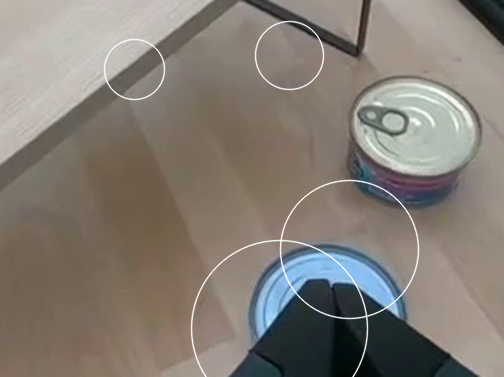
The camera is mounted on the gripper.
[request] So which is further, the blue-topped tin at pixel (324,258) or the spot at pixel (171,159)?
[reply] the spot at pixel (171,159)
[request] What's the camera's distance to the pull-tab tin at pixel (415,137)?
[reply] 35.6 cm
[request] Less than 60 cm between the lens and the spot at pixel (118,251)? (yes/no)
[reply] yes
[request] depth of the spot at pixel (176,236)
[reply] 36.8 cm
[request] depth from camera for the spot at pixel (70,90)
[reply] 24.3 cm
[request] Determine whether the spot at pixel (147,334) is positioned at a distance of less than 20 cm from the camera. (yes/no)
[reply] no
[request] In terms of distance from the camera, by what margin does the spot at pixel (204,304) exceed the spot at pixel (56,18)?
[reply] 7.1 cm
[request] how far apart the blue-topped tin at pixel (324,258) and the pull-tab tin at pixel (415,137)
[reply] 10.2 cm
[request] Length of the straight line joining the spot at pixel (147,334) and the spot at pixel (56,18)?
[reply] 17.7 cm
